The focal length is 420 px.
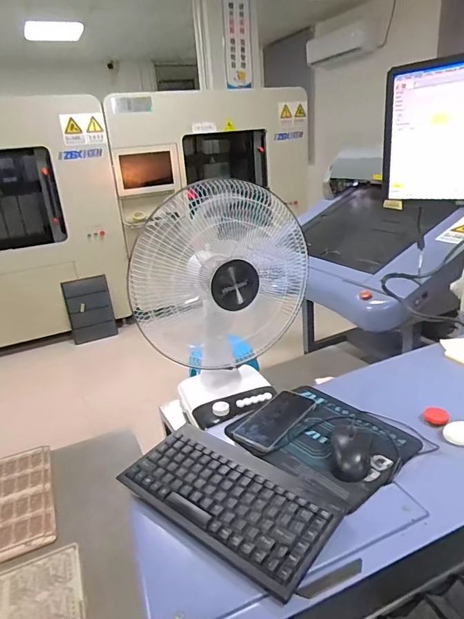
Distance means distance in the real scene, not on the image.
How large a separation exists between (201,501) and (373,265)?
153.4 cm

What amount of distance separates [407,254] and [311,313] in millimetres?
954

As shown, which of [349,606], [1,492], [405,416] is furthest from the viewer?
[1,492]

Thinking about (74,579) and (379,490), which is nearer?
(379,490)

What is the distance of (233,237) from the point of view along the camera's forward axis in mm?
1104

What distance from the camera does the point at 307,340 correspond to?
2690 mm

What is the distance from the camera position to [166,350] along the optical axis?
1189 mm

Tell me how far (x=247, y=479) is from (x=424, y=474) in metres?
0.253

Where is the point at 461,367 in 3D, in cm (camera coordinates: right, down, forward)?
(46.5, 11.8, 85.4)

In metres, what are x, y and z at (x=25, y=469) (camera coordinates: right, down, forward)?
(-0.518, 0.401, 1.060)

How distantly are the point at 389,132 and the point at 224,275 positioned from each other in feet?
1.704

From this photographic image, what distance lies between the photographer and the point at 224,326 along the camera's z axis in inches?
48.23

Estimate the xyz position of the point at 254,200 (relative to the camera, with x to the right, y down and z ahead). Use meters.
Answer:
(0.058, -0.280, 1.086)

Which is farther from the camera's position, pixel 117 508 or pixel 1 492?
pixel 1 492

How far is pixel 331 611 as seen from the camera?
1.438ft

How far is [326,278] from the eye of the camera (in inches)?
69.23

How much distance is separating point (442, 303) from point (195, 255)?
3.446ft

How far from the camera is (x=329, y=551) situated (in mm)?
492

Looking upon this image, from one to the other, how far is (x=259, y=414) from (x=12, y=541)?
0.593m

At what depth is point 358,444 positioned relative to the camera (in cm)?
62.4

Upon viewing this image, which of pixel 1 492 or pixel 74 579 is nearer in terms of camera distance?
pixel 74 579

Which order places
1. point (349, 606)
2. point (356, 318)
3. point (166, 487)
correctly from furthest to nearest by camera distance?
point (356, 318) → point (166, 487) → point (349, 606)

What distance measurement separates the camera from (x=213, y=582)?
1.519 ft
